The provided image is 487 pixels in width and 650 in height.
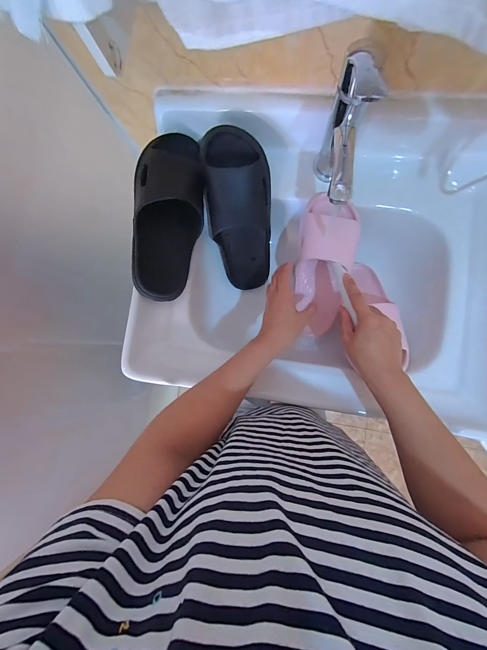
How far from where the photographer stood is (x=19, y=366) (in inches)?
19.80

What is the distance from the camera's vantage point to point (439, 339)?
1.598 feet

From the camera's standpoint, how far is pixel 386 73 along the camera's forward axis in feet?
1.281

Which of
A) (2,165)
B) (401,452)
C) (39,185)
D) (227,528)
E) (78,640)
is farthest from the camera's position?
(39,185)

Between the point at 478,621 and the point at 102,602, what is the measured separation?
0.711ft

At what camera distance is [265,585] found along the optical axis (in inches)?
6.22

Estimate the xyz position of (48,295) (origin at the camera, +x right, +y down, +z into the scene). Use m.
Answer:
(-0.381, -0.058, 0.538)

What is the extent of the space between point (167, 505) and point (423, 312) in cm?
52.9

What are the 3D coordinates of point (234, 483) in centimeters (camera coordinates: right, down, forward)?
(-0.7, 13.0, 22.6)

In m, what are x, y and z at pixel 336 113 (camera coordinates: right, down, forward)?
(0.125, -0.283, 0.369)

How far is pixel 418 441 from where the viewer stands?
1.099 feet

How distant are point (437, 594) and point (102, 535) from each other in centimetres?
22.0

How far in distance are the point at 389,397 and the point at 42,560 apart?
0.375 metres

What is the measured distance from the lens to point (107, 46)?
0.301 metres

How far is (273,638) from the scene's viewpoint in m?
0.139

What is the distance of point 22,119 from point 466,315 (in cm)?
78.7

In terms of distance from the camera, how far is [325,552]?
0.179 m

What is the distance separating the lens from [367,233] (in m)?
0.595

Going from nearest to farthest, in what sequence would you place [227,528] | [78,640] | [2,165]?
[78,640], [227,528], [2,165]

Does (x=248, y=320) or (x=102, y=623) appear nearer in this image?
(x=102, y=623)

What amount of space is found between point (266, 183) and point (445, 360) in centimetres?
43.1

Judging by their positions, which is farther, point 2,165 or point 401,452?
point 2,165

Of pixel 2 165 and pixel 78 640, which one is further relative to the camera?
pixel 2 165
